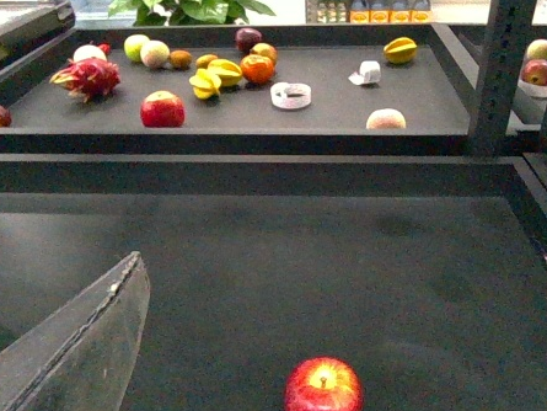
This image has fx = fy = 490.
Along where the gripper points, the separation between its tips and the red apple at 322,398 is 20.6 centimeters.
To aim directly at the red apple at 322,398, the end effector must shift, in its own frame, down.
